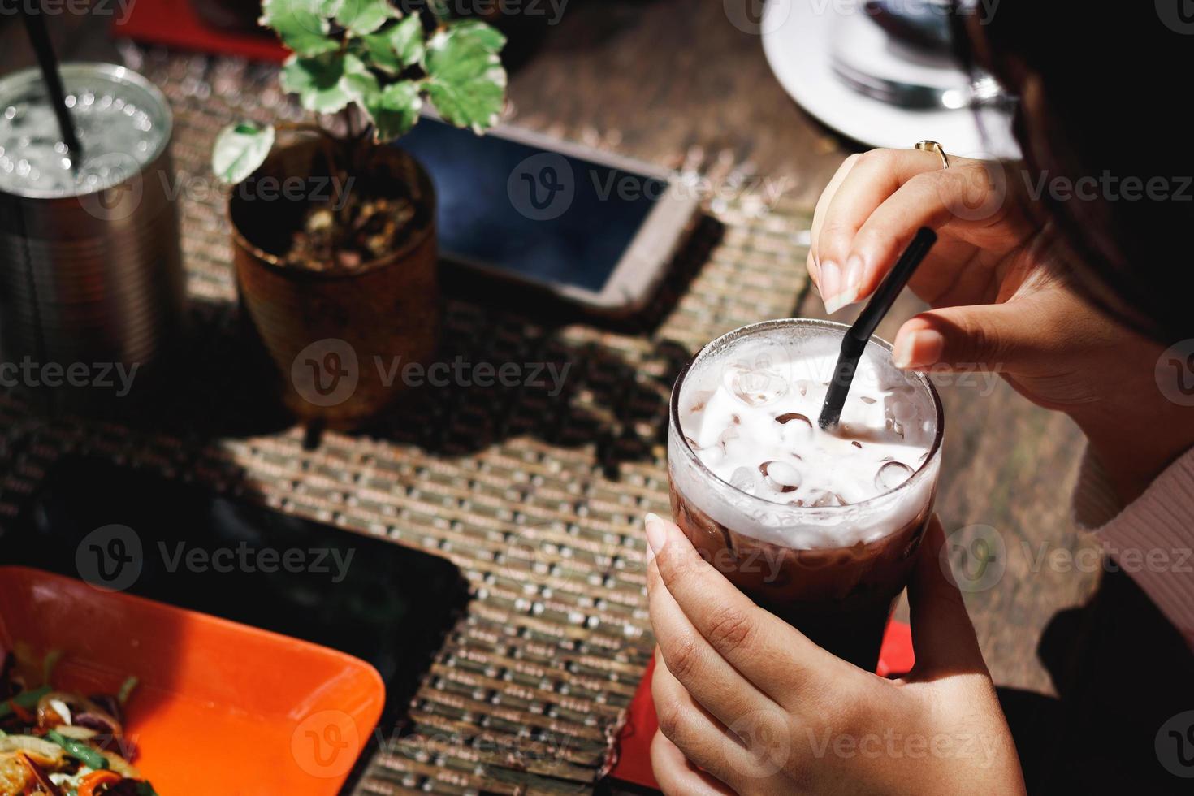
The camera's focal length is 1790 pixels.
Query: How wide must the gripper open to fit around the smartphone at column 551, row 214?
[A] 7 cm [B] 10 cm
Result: A
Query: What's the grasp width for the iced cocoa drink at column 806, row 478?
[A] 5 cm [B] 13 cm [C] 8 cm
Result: C
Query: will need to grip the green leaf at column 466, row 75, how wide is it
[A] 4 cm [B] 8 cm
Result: A
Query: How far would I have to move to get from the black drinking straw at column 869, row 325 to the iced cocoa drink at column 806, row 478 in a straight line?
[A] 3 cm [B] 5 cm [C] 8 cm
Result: B
